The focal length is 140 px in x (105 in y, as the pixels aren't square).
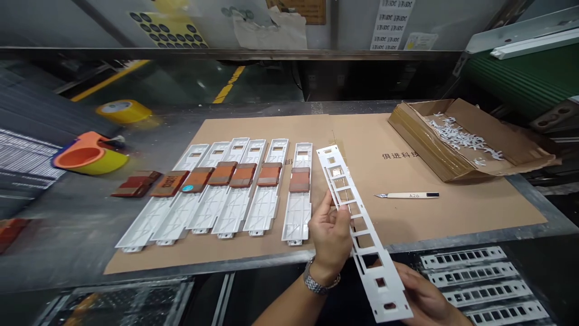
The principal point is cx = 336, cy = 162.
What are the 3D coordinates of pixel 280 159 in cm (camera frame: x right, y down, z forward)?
(-15.9, -1.3, 40.7)

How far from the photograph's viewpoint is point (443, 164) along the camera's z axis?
372mm

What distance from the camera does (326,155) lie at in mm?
277

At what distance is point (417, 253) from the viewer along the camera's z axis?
1.714 feet

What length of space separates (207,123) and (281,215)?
0.507 meters

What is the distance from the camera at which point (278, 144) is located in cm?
44.4

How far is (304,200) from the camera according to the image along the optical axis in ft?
1.098

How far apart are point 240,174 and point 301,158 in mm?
158

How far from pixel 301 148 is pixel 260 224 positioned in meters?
0.270

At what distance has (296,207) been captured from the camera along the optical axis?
323mm

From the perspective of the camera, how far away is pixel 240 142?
0.444 meters

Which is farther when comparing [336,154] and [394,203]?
[394,203]

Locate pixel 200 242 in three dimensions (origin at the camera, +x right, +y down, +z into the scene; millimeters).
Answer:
(-270, 210, 285)

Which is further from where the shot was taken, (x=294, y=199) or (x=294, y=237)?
(x=294, y=199)

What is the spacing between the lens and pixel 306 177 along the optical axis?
0.350 metres

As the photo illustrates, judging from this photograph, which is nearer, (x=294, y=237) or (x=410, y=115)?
(x=294, y=237)

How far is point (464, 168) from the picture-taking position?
0.331m

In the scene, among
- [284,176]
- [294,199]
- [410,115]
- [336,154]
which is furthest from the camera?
[410,115]

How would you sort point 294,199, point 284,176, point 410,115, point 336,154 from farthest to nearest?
1. point 410,115
2. point 284,176
3. point 294,199
4. point 336,154

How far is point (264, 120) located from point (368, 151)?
408mm

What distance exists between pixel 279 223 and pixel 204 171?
25.6 centimetres

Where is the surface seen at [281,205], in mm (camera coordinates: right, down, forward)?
(-125, 128, 329)

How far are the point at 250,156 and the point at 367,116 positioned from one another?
441mm
